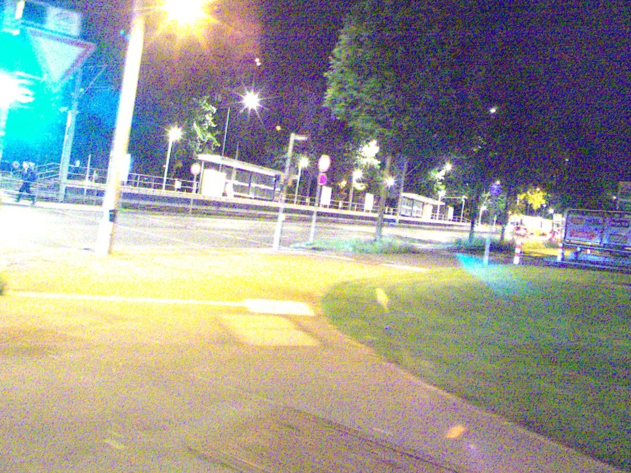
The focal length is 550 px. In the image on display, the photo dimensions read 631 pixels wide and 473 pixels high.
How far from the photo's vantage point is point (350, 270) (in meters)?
13.6

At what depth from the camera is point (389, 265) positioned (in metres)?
16.5

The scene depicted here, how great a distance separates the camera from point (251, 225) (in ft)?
99.0

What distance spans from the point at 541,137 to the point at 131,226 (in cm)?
2590

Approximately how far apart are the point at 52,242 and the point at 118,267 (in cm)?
477

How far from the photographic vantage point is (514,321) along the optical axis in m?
6.58

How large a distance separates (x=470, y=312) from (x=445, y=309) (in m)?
0.36

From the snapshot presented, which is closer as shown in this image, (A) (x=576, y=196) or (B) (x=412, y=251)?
(B) (x=412, y=251)

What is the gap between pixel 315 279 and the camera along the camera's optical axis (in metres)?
11.2

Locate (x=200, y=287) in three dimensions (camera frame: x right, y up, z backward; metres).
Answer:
(-1.81, -0.77, -8.72)

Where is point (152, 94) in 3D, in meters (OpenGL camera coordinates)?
(-16.21, 13.50, -54.09)

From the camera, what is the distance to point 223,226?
26.8 metres

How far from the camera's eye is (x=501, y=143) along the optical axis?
32.9 m

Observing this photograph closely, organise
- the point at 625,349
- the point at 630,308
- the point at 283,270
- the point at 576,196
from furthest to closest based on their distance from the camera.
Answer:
1. the point at 576,196
2. the point at 283,270
3. the point at 630,308
4. the point at 625,349

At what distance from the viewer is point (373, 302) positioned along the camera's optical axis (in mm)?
8181

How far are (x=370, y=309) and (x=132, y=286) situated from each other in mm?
3508

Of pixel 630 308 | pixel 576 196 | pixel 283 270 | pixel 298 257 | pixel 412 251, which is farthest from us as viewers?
pixel 576 196

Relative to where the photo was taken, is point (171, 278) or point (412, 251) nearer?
point (171, 278)

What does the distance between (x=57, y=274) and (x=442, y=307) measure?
5.91 m

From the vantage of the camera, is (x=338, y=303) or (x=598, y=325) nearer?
(x=598, y=325)

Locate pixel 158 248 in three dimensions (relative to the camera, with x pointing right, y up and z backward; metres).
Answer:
(-4.12, -0.29, -14.50)

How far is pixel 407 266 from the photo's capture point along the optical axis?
16.6 meters

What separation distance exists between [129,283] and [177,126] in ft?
156
